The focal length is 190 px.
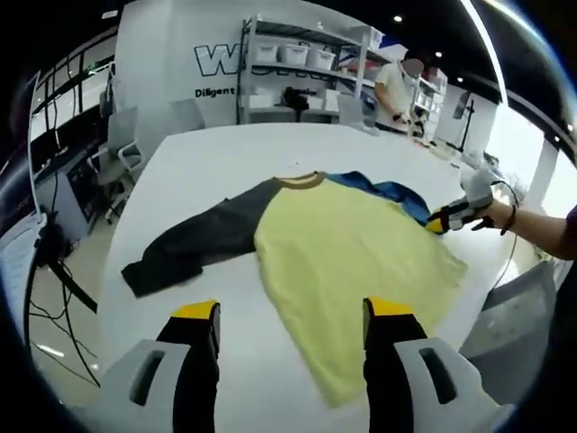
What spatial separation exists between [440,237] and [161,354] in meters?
0.49

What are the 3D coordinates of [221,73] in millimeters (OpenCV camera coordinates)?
(-915, -1825, 1818)

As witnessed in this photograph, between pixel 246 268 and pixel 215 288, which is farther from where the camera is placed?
pixel 246 268

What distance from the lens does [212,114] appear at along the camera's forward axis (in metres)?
2.09

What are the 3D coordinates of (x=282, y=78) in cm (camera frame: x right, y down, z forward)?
(-14.5, -194.9, 218.8)

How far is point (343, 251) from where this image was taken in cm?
29.4

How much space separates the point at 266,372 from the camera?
15.1cm

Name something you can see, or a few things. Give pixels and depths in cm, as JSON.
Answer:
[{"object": "white table", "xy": [207, 171], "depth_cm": 47.1}, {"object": "standing person", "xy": [397, 90], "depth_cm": 120.1}]

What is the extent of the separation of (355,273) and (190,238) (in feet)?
0.85

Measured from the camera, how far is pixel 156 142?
71.50 inches

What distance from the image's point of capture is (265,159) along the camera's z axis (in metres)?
0.56

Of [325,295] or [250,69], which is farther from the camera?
[250,69]

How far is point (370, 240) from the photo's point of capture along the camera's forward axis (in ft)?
1.05

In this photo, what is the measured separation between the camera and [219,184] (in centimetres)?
42.4

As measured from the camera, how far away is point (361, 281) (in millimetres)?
251

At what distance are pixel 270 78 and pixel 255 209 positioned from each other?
259.8 centimetres

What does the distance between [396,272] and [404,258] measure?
0.04 metres

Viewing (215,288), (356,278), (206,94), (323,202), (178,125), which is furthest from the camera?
(206,94)
